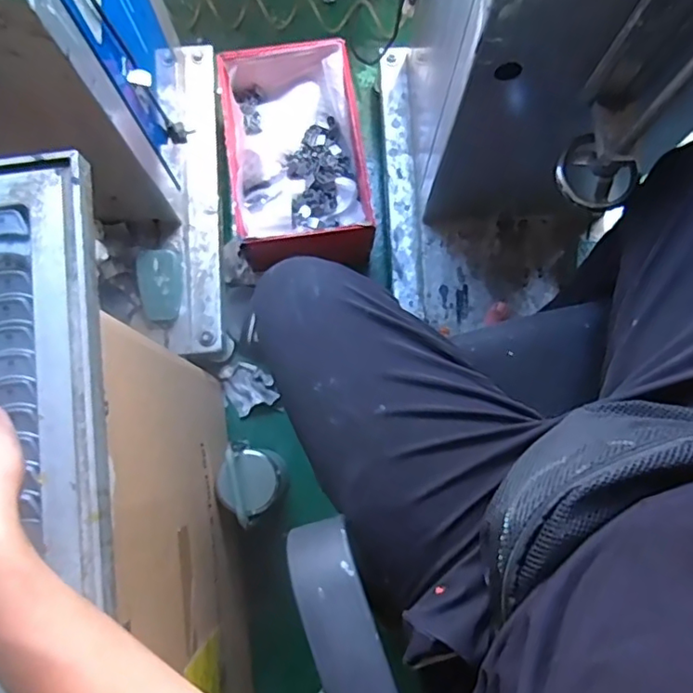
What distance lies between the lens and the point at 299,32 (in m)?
1.231

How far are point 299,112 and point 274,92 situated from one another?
0.067 metres

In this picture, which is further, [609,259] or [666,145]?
[666,145]

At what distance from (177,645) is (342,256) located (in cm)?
74.9

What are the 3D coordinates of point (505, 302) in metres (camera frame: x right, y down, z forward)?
(0.282, -0.078, 1.016)

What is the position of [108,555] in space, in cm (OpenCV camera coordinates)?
(-16.3, 14.3, 39.3)

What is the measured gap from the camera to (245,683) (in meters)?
0.965

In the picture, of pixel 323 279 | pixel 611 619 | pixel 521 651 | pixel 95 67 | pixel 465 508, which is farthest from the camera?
pixel 95 67

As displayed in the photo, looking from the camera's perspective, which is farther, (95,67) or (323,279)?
(95,67)

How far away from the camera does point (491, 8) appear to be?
0.533 m

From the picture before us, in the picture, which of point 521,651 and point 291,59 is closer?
point 521,651

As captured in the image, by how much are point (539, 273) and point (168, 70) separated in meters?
0.781

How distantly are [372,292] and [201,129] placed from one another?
706 mm

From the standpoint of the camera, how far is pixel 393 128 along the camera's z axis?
1097 millimetres

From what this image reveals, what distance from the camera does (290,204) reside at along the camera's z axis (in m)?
1.072

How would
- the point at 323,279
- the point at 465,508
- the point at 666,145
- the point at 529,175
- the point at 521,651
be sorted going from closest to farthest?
the point at 521,651 < the point at 465,508 < the point at 323,279 < the point at 666,145 < the point at 529,175

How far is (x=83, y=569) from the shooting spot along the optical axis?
382 millimetres

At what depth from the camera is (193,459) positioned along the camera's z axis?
787mm

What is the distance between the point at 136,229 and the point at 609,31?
0.747 metres

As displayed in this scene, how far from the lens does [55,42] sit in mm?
553

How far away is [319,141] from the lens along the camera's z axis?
43.17 inches

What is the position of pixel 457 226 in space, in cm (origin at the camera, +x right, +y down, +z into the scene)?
(19.6, -21.2, 101.3)

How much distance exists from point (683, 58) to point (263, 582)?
99.8cm
